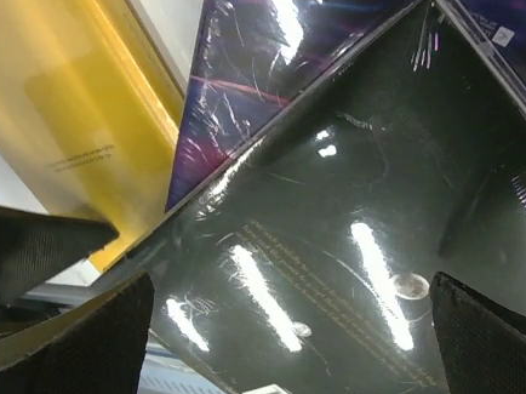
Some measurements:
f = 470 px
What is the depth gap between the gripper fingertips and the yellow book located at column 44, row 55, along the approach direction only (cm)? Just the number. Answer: 11.0
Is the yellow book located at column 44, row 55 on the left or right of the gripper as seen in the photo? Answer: left
